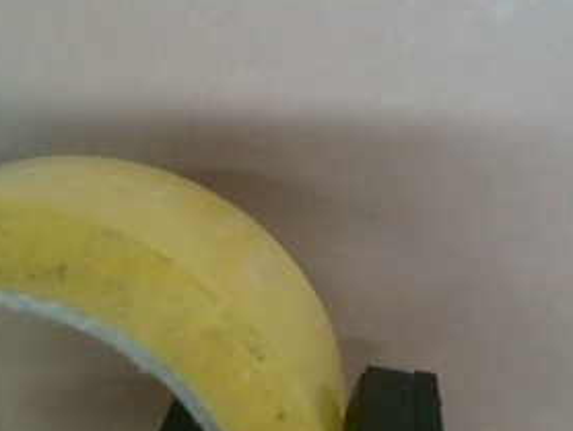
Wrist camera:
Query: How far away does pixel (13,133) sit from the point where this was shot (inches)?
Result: ~7.8 inches.
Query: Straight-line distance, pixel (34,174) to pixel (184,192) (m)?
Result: ~0.027 meters.
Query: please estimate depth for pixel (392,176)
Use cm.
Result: ~19.1 centimeters.
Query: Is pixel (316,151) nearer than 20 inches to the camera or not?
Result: Yes.
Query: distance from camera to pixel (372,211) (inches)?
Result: ~7.6 inches.
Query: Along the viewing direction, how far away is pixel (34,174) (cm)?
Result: ~14.6 centimeters.
